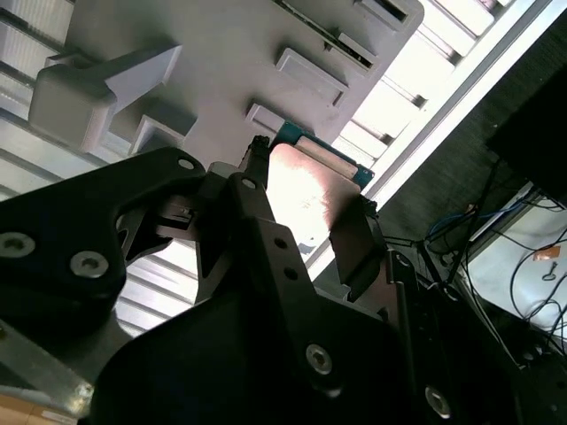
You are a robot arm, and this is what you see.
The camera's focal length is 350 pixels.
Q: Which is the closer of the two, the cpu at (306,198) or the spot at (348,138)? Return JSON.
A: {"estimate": "cpu at (306,198)"}
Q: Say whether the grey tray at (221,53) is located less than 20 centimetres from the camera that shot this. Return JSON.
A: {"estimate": false}
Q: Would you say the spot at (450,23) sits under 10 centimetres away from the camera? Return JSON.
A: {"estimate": false}
